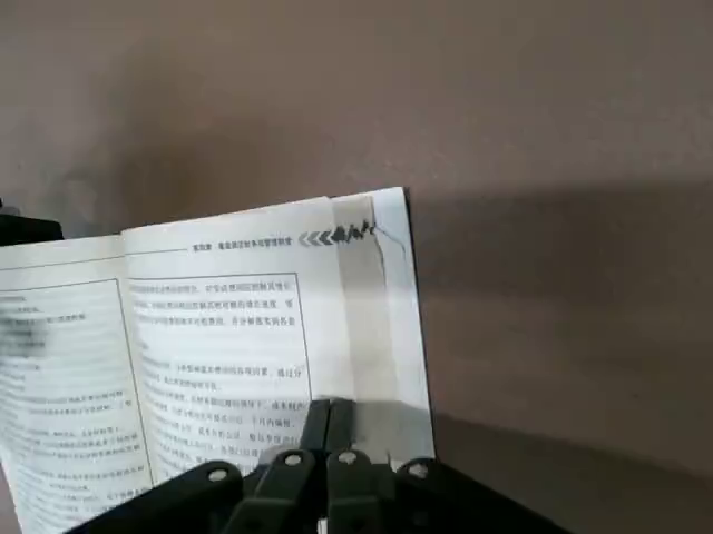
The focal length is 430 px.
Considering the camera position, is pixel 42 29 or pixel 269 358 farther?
pixel 42 29

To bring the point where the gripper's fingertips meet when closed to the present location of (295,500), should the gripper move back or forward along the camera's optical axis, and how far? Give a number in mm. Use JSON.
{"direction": "back", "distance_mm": 63}

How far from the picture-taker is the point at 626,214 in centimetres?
10.3

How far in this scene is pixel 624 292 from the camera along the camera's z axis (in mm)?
106

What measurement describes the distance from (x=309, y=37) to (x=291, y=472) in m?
0.143

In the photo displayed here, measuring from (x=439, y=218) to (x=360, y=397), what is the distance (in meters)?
0.066

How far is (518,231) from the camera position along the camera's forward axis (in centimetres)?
11.9

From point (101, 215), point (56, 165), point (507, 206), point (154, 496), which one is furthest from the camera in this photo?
point (56, 165)

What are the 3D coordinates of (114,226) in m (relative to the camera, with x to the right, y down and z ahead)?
(-0.150, -0.026, 0.264)

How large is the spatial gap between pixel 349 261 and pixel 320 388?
0.047m

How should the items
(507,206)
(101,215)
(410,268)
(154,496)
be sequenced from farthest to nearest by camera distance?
(101,215)
(410,268)
(507,206)
(154,496)

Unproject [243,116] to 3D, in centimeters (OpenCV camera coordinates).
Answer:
(-4.9, -6.5, 18.3)

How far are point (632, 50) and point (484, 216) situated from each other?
51 millimetres

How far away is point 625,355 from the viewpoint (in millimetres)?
107

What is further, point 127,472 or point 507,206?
point 127,472

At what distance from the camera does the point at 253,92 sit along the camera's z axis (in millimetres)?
177

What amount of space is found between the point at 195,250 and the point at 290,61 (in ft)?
0.268

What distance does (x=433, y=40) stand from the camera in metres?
0.126

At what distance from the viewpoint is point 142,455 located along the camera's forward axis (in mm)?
208

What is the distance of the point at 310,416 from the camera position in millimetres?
135

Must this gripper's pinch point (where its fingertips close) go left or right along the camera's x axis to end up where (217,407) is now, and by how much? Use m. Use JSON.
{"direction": "left", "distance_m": 0.048}

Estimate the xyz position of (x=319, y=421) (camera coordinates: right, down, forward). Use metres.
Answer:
(-0.012, 0.047, 0.132)

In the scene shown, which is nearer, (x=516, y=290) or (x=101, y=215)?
(x=516, y=290)

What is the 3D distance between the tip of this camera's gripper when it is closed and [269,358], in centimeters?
3.3

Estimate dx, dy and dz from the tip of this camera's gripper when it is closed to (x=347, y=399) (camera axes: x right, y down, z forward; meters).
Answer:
(0.005, -0.010, -0.008)

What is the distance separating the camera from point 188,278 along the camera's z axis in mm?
175

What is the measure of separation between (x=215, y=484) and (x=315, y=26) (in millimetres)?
148
